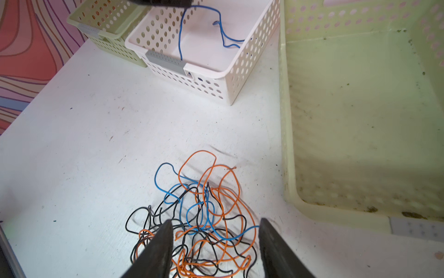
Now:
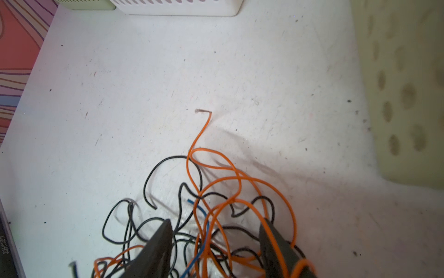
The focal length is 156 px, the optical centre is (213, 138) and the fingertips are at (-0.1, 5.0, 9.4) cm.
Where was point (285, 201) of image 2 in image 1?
[250, 215]
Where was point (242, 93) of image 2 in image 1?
[229, 149]
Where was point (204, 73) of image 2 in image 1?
[208, 132]
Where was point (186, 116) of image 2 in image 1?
[195, 155]
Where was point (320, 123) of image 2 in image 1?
[264, 172]
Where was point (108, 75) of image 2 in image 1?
[135, 113]
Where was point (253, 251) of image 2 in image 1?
[231, 239]
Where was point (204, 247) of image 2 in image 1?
[205, 236]
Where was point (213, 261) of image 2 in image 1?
[209, 244]
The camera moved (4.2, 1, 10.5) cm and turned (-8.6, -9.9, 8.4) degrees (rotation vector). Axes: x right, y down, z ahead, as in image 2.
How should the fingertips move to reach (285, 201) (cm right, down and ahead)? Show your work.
Same point in image 1: (250, 215)
Lens distortion: small, but non-square pixels can throw off triangulation
Depth ≈ 10.2 cm
Right of the camera ≈ 4.7 cm
Down from the camera ≈ 3.9 cm
Offset = (right, down, depth) - fingertips = (4.7, 3.9, 10.2) - (-0.1, 5.0, 9.4) = (4.8, -1.1, 0.8) cm
If I closed now, would that point be between the fingertips? maybe
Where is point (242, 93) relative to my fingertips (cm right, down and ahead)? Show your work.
Same point in image 1: (229, 149)
Lens distortion: small, but non-square pixels can throw off triangulation
Depth ≈ 13.1 cm
Right of the camera ≈ 2.5 cm
Down from the camera ≈ -3.5 cm
Offset = (right, down, depth) - fingertips = (2.5, -3.5, 13.1) - (-0.1, 5.0, 9.4) = (2.6, -8.5, 3.7) cm
If I closed now, would that point be between the fingertips? no
